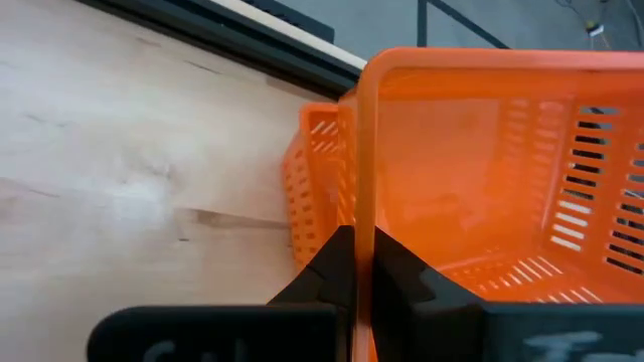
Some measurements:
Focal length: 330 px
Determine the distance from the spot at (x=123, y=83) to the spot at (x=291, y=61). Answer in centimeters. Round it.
About 10cm.
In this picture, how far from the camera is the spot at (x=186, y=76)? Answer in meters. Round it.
About 0.20m.
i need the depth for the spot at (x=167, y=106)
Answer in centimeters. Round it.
About 19cm.
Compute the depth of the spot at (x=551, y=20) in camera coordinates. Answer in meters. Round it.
About 2.39m.
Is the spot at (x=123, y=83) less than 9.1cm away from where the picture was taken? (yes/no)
No.
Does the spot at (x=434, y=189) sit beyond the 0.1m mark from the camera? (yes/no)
Yes.
